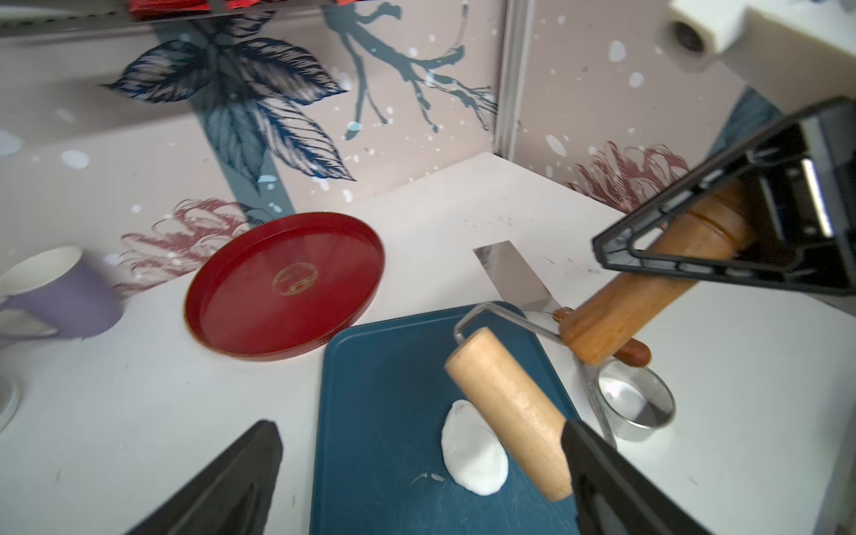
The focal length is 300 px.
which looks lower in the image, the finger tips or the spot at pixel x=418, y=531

the spot at pixel x=418, y=531

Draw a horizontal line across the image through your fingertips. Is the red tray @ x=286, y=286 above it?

yes

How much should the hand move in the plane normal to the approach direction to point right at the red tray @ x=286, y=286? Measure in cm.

21.8 to the left, 16.4 down

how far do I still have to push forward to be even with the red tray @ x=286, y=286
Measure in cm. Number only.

35.2

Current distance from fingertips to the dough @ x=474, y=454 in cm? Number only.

22.9

